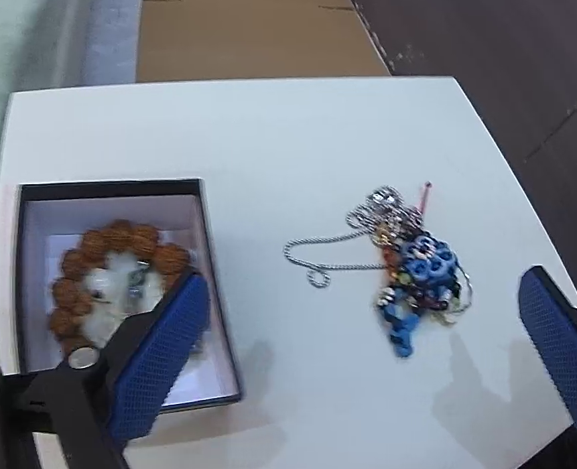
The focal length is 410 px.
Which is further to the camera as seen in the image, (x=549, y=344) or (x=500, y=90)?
(x=500, y=90)

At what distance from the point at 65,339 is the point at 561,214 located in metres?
0.784

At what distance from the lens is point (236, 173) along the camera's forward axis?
0.298 metres

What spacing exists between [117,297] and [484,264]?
0.891 ft

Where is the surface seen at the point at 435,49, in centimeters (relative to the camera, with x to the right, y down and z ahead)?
(35.7, -45.3, 89.5)

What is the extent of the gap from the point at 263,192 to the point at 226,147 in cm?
4.6

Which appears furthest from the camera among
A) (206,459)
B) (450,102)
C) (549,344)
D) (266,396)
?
(450,102)

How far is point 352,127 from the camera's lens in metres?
0.344

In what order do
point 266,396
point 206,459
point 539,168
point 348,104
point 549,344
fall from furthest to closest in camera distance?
point 539,168, point 348,104, point 266,396, point 206,459, point 549,344

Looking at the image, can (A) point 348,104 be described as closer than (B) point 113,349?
No

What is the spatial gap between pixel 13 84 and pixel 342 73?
896 millimetres

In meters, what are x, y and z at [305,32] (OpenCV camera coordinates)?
(0.037, -0.574, 1.084)

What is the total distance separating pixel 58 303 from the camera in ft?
0.675

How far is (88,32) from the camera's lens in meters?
0.887

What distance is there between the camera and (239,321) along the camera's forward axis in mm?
253

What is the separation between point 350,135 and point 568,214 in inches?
21.86

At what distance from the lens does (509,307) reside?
29.7 centimetres

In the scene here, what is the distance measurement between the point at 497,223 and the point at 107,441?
1.148 ft

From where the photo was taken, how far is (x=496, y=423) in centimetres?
24.9

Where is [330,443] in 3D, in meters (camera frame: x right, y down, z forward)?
(0.020, 0.128, 0.229)

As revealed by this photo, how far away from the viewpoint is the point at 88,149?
272 millimetres

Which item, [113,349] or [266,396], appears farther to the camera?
[266,396]

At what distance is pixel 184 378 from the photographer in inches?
8.91
